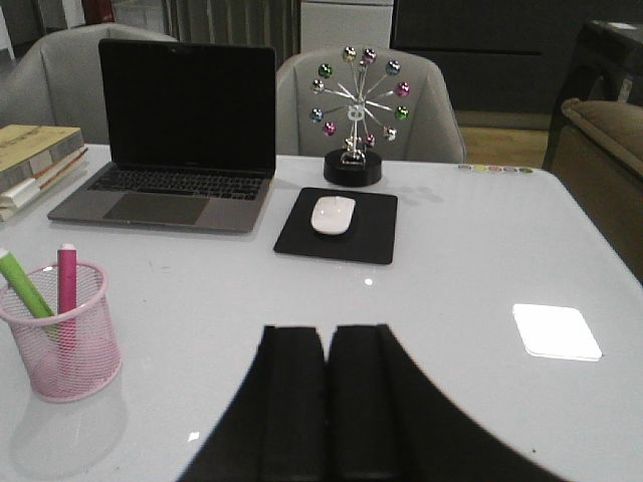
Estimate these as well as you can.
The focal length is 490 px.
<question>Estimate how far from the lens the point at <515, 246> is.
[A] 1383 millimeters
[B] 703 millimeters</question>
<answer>[B]</answer>
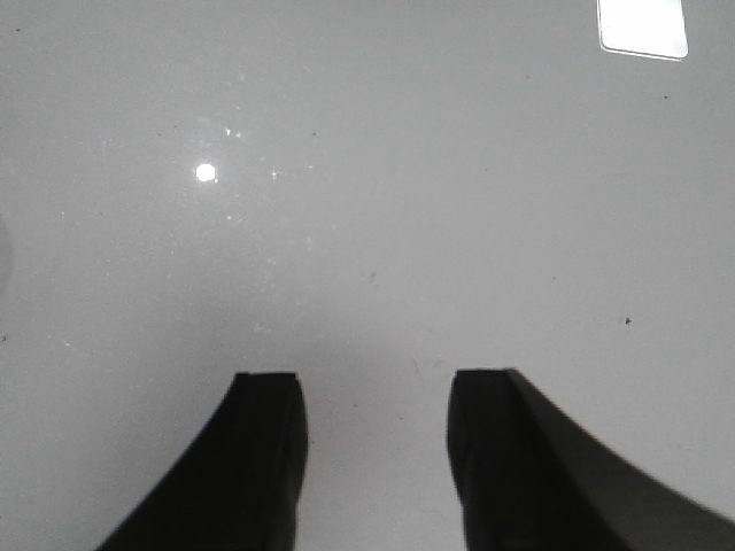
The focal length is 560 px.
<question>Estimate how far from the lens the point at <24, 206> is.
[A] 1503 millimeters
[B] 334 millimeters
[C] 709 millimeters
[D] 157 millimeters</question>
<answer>[B]</answer>
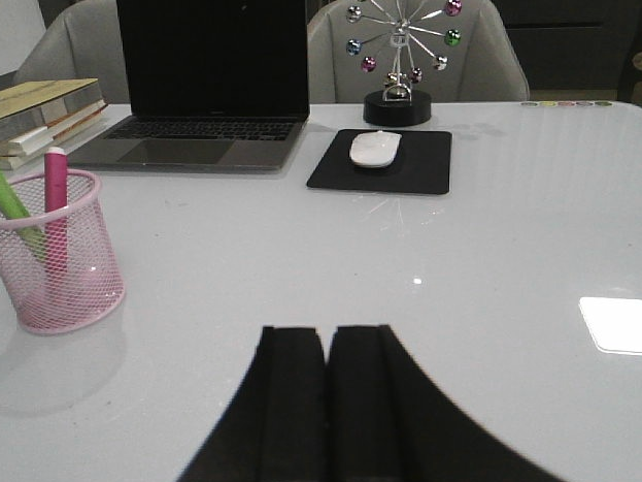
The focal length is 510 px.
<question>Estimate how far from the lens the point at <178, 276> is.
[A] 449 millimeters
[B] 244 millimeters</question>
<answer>[A]</answer>
